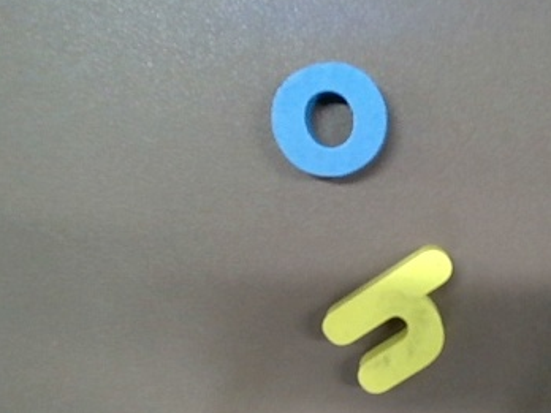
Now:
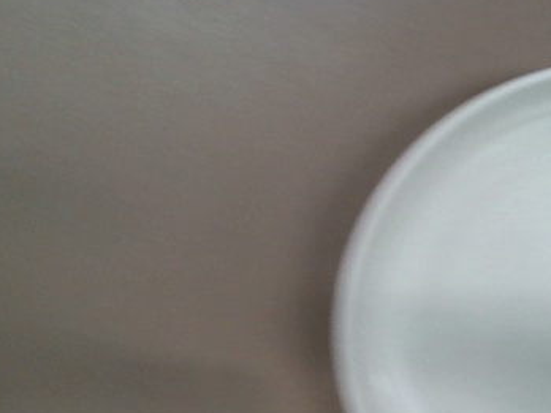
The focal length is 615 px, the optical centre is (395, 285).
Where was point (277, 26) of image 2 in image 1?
out of view
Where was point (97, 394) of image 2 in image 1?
out of view
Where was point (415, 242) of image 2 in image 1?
out of view
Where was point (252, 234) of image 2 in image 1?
out of view
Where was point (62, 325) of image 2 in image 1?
out of view
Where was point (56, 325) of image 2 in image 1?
out of view
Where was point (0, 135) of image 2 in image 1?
out of view
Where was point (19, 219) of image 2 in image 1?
out of view
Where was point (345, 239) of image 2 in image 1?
out of view
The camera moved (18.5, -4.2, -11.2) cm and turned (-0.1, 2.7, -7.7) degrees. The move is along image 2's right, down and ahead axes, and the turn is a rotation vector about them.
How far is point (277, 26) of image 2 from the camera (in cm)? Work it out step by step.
Match in image 1: out of view, so can't triangulate
Estimated depth ≈ 23.4 cm
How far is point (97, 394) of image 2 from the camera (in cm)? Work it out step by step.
Match in image 1: out of view, so can't triangulate
Estimated depth ≈ 26.1 cm
